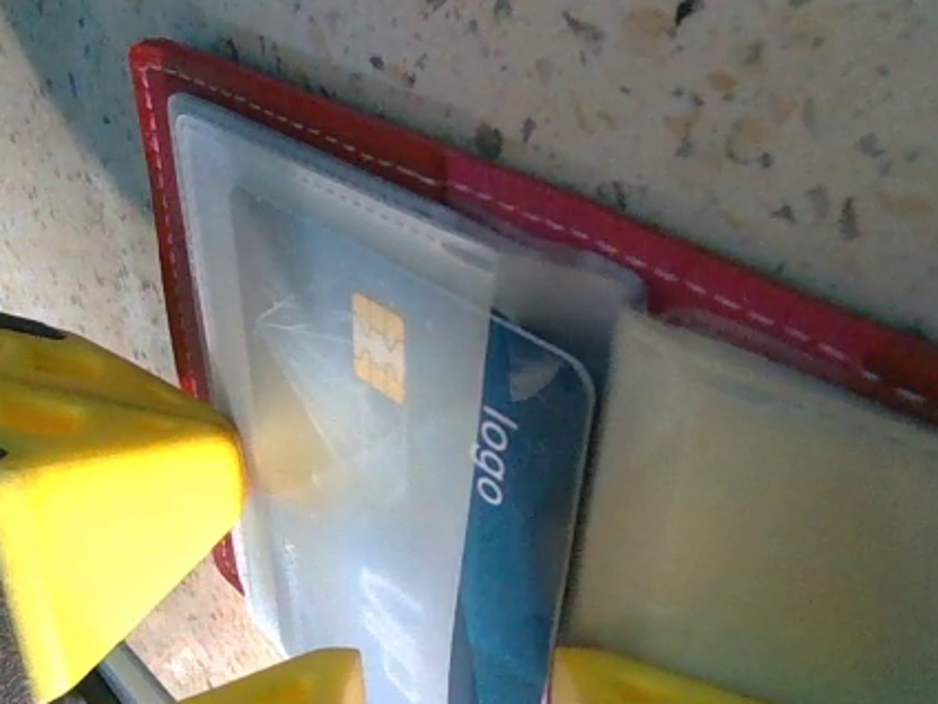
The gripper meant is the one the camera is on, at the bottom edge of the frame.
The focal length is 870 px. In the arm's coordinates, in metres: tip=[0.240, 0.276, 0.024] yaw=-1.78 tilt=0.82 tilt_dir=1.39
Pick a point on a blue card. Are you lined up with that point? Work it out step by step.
Blue card: at (519, 561)
Where the gripper would land if it went straight down: (513, 649)
Offset right in the image ≈ 0.000 m
Offset up in the image ≈ 0.012 m
Image right, in the arm's axes = (cos(yaw), sin(yaw)) = (cos(-1.78), sin(-1.78)) = (-0.208, -0.978)
Image up, in the arm's axes = (-sin(yaw), cos(yaw)) = (0.978, -0.208)
Move = offset right × image right + offset up × image up = 0.000 × (-0.208, -0.978) + 0.012 × (0.978, -0.208) = (0.012, -0.002) m
Goal = tip + move = (0.240, 0.276) + (0.012, -0.002) = (0.252, 0.274) m
Length of the move = √(0.012² + (-0.002)²) = 0.012 m
Lined up (within 0.02 m)? 0.012 < 0.02, so yes
